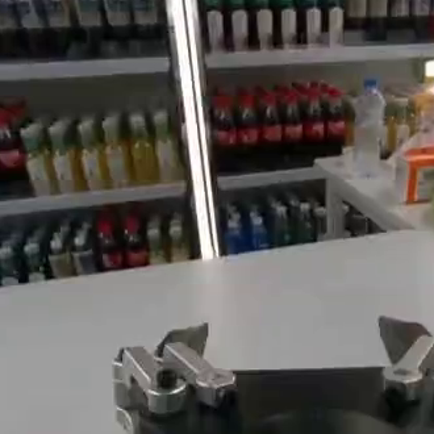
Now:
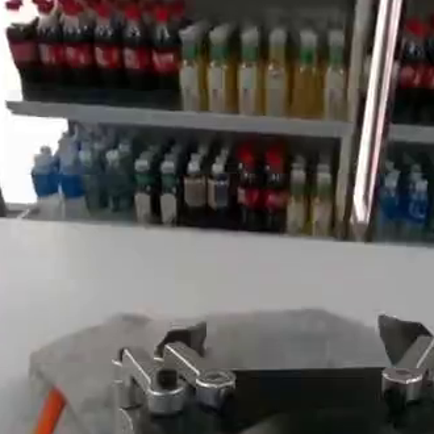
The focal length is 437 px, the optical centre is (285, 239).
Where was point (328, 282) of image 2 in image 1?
[129, 292]
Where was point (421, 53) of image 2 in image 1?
[230, 118]
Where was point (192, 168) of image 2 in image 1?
[55, 246]
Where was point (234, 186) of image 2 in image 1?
[99, 253]
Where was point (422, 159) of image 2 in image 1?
[259, 200]
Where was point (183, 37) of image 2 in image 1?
[24, 135]
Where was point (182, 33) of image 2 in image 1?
[23, 131]
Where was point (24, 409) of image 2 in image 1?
out of view
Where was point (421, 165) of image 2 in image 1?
[258, 205]
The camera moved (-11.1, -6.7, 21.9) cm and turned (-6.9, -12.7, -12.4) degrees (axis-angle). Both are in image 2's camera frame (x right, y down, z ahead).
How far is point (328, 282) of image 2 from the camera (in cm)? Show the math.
In image 1: (129, 292)
Lens distortion: small
Corrected for the turn = (129, 292) rotated by (6.9, 12.7, 12.4) degrees = (230, 215)
Shift in x = 230 - 328 = -98 px
Pixels from centre = 230 - 285 = -55 px
Depth = (focal length × move right - pixels from centre × move ahead) / shift = (437 × (-11.1) - (-55) × 21.9) / (-98) = (-4850.7 - (-1204.5)) / (-98) = -3646.2 / (-98) = 37.2 cm
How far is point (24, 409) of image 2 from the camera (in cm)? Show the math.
In image 1: out of view, so can't triangulate
Estimated depth ≈ 24.1 cm
